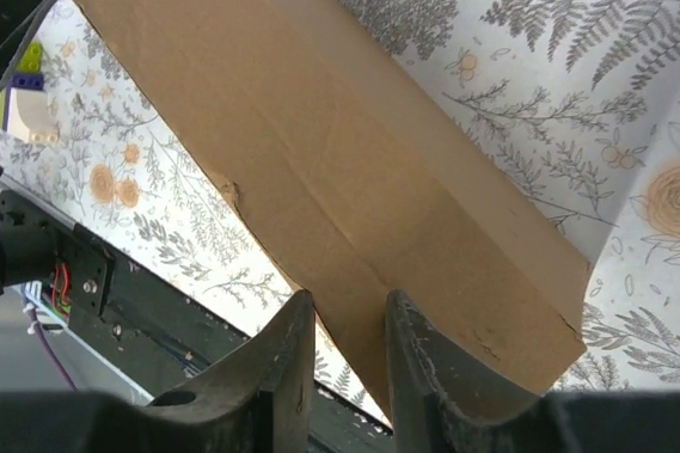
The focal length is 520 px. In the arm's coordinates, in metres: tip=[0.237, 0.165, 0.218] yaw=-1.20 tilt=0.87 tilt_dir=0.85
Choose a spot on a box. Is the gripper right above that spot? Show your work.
Box: at (375, 202)
Spot straight below the gripper: (377, 283)
Offset right in the picture ≈ -0.005 m
Offset up in the picture ≈ 0.024 m
Picture right, in the arm's axes = (cos(yaw), sin(yaw)) = (cos(-1.20), sin(-1.20)) = (0.362, -0.932)
Picture up, in the arm's axes = (-sin(yaw), cos(yaw)) = (0.932, 0.362)
Move = offset right × picture right + offset up × picture up = -0.005 × (0.362, -0.932) + 0.024 × (0.932, 0.362) = (0.021, 0.013) m
Target = tip + move = (0.237, 0.165) + (0.021, 0.013) = (0.258, 0.178) m
Distance to move = √(0.021² + 0.013²) = 0.025 m
Lined up (within 0.02 m)? 0.025 ≥ 0.02, so no
